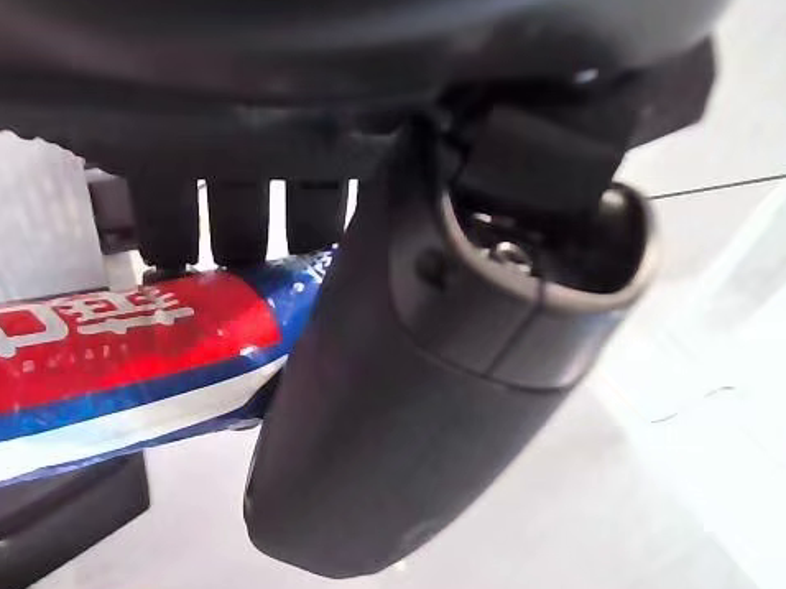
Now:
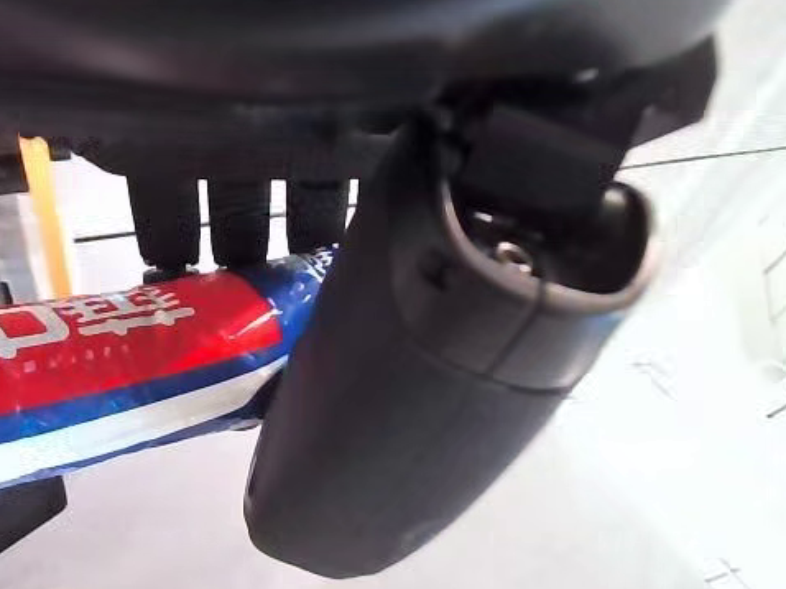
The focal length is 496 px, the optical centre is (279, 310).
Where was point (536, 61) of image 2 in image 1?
on the gripper
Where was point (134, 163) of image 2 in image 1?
on the gripper
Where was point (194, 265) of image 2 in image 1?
on the gripper
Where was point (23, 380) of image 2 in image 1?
on the gripper
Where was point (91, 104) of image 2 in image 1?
on the gripper
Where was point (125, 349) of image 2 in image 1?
on the gripper
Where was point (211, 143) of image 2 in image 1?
on the gripper
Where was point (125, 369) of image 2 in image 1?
on the gripper
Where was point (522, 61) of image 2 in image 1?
on the gripper
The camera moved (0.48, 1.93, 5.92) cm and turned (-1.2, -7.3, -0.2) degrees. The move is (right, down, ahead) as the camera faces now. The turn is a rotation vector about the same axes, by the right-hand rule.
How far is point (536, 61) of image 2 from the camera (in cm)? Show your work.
Match in image 1: it moves with the camera, so can't triangulate
Estimated depth ≈ 5.5 cm
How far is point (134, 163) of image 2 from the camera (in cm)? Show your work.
Match in image 1: it moves with the camera, so can't triangulate
Estimated depth ≈ 5.8 cm
